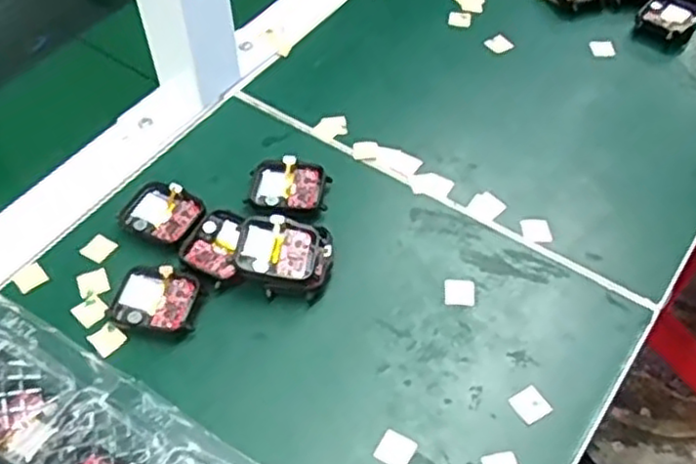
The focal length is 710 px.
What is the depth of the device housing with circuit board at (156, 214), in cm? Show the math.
Edges: (182, 185), (143, 239)
Actual span ≈ 3.8 cm
Apparent span = sqrt((182 - 143)^2 + (239 - 185)^2) = 67 px
Distance = focal length * actual span / apparent span = 710 * 3.8 / 67 = 40.3 cm
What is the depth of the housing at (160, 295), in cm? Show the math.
Edges: (113, 300), (198, 300)
Actual span ≈ 4.5 cm
Apparent span = 198 - 113 = 85 px
Distance = focal length * actual span / apparent span = 710 * 4.5 / 85 = 37.6 cm
